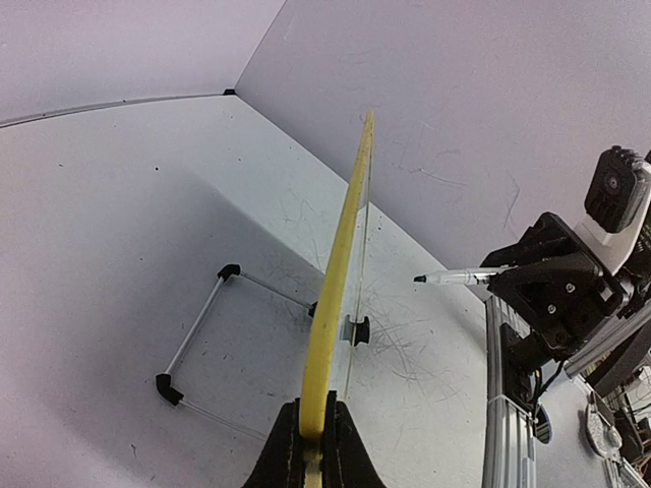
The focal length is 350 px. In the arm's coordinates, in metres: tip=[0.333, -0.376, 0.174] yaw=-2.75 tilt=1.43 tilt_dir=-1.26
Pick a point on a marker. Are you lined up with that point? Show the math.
Marker: pixel (452, 275)
Where the gripper would land if lowered vertically: below the picture
Gap right in the picture: about 0.080 m
Gap up in the picture: about 0.095 m
Picture right, in the arm's axes = (cos(yaw), sin(yaw)) = (cos(-2.75), sin(-2.75)) = (-0.924, -0.382)
Picture up, in the arm's axes = (-sin(yaw), cos(yaw)) = (0.382, -0.924)
Move = gap right * picture right + gap up * picture up = 0.080 * (-0.924, -0.382) + 0.095 * (0.382, -0.924) = (-0.038, -0.118) m
Goal = tip + move = (0.333, -0.376) + (-0.038, -0.118) = (0.295, -0.494) m
Distance to move = sqrt((-0.038)^2 + (-0.118)^2) = 0.124 m
Lined up (within 0.02 m)? 0.124 >= 0.02, so no
